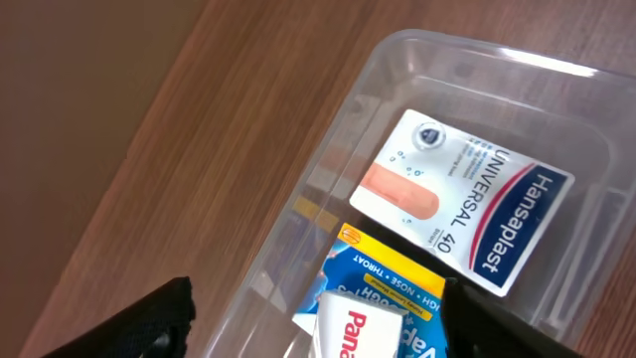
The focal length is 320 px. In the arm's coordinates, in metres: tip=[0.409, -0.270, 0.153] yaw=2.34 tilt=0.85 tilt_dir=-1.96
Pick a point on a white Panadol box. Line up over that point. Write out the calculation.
White Panadol box: pixel (359, 333)
Going straight down, the gripper lands at: (399, 287)
Offset right in the image ≈ -0.020 m
Offset up in the image ≈ -0.025 m
Image right, in the arm's axes = (cos(yaw), sin(yaw)) = (cos(2.34), sin(2.34)) = (-0.696, 0.718)
Image up, in the arm's axes = (-sin(yaw), cos(yaw)) = (-0.718, -0.696)
Move = offset right * image right + offset up * image up = -0.020 * (-0.696, 0.718) + (-0.025) * (-0.718, -0.696) = (0.032, 0.003) m
Target = tip + move = (0.409, -0.270) + (0.032, 0.003) = (0.441, -0.267) m
Length of the move = sqrt(0.032^2 + 0.003^2) = 0.032 m
Already lined up (within 0.02 m)? 0.032 >= 0.02, so no
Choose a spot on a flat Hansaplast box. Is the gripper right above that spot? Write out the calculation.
Flat Hansaplast box: pixel (462, 203)
Going straight down, the gripper lands at: (399, 287)
Offset right in the image ≈ 0.043 m
Offset up in the image ≈ 0.049 m
Image right, in the arm's axes = (cos(yaw), sin(yaw)) = (cos(2.34), sin(2.34)) = (-0.696, 0.718)
Image up, in the arm's axes = (-sin(yaw), cos(yaw)) = (-0.718, -0.696)
Move = offset right * image right + offset up * image up = 0.043 * (-0.696, 0.718) + 0.049 * (-0.718, -0.696) = (-0.065, -0.003) m
Target = tip + move = (0.409, -0.270) + (-0.065, -0.003) = (0.344, -0.273) m
Length of the move = sqrt((-0.065)^2 + (-0.003)^2) = 0.065 m
Lined up (within 0.02 m)? 0.065 >= 0.02, so no
